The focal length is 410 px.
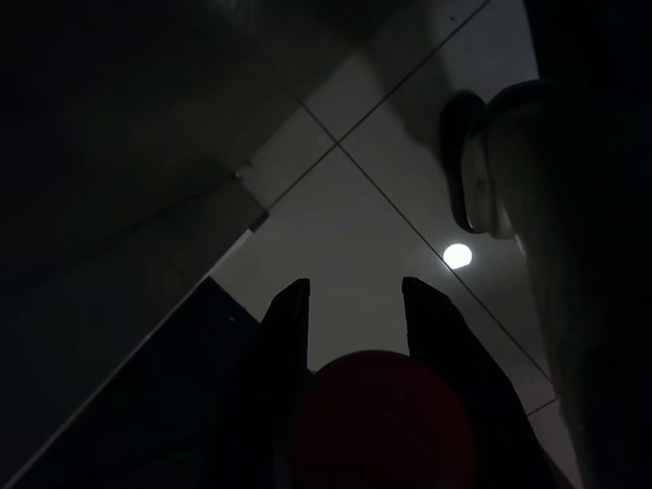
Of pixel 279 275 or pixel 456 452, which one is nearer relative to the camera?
pixel 456 452

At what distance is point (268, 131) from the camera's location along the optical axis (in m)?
0.555

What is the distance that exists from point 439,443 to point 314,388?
0.022 metres

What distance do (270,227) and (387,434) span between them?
0.610 m

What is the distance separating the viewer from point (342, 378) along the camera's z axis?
0.072m

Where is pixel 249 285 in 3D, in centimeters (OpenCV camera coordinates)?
(-13.3, 7.0, 69.7)

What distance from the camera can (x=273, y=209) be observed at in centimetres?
65.3

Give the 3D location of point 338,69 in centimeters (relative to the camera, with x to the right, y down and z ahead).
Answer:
(1.6, -24.4, 56.9)

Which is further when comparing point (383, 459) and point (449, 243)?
point (449, 243)

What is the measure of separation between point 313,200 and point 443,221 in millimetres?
205

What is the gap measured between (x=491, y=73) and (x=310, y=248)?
0.364 m

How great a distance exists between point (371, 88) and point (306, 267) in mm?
294

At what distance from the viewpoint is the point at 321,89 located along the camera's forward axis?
58.2 centimetres

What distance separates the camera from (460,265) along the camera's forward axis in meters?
0.650

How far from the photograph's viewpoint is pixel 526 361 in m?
0.685

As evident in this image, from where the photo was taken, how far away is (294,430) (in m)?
0.068

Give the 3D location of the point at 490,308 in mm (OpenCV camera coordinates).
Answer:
(267, 104, 666)

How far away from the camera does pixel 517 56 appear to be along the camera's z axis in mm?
540

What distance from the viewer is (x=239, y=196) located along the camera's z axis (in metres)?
0.607

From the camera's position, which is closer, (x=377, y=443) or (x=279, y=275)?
(x=377, y=443)

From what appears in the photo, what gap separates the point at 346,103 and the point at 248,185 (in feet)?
0.646
